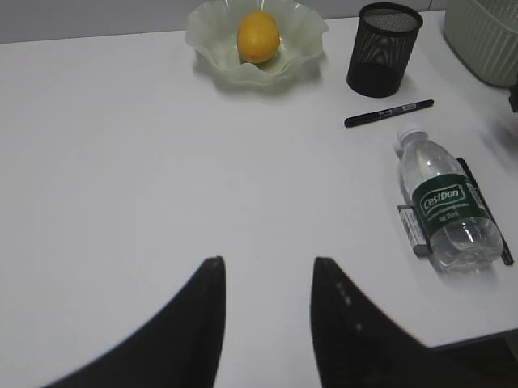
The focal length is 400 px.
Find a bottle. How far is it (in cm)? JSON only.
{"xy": [464, 238], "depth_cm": 35.7}
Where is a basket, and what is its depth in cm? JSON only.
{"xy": [481, 27], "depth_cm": 57.5}
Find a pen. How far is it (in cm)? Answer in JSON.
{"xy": [369, 117], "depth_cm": 52.6}
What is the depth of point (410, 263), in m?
0.392
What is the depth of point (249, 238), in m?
0.404
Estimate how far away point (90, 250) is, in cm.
39.0
